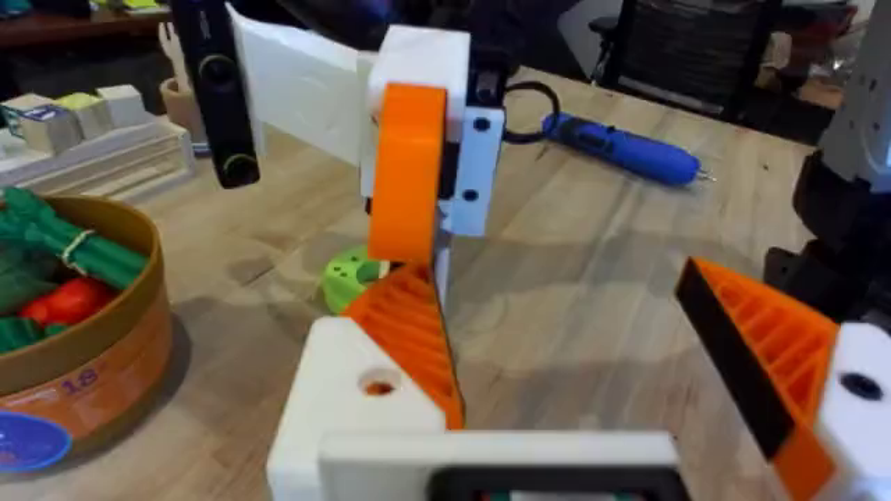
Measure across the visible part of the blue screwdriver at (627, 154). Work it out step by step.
True size ~ 4.3 cm
Opposite edges: (623, 167), (634, 134)
Apparent size = sqrt((634 - 623)**2 + (167 - 134)**2) = 35 px
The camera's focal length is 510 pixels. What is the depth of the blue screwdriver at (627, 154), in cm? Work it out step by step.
Distance from the camera = focal length * true size / apparent size = 510 * 4.3 / 35 = 62.7 cm
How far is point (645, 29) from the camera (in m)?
1.643
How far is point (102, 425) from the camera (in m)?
0.274
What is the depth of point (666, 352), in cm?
40.3
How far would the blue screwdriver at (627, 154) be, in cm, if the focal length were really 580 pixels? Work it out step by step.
Distance from the camera = focal length * true size / apparent size = 580 * 4.3 / 35 = 71.3 cm
